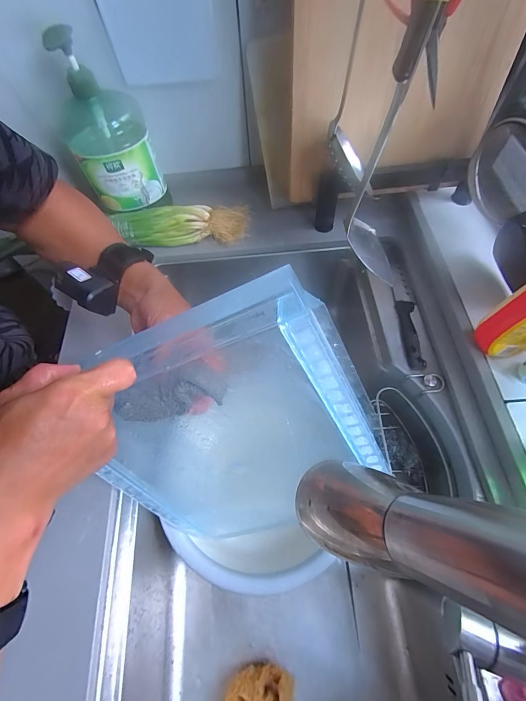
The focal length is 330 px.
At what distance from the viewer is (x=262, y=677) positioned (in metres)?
0.469

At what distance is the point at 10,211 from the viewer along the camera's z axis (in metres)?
0.324

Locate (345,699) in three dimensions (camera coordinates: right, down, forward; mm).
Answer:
(117, 492, 474)

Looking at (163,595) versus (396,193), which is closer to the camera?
(163,595)

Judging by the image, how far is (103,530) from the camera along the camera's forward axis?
0.393 m

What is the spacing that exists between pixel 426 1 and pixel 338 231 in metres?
0.391

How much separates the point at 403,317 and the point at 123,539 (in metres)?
0.507

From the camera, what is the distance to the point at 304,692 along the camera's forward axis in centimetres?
47.8

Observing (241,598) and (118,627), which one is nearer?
(118,627)

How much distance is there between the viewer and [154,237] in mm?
564

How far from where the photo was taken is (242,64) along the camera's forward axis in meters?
0.477

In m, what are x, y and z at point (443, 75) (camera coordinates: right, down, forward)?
(0.260, -0.399, 0.460)

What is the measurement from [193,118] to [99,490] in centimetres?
62.0

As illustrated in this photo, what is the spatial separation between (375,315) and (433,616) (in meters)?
0.454

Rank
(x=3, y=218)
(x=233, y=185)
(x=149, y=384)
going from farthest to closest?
(x=233, y=185), (x=3, y=218), (x=149, y=384)

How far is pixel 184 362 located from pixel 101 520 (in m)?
0.260

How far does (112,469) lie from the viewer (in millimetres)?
380

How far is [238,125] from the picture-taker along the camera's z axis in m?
0.561

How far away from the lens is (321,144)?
473 millimetres

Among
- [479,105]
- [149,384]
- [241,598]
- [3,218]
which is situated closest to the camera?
[149,384]

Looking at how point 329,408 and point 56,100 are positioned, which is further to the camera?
point 56,100

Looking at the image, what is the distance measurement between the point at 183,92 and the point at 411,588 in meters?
0.885

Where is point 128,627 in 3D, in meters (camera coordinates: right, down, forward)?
(-0.161, 0.329, 0.398)
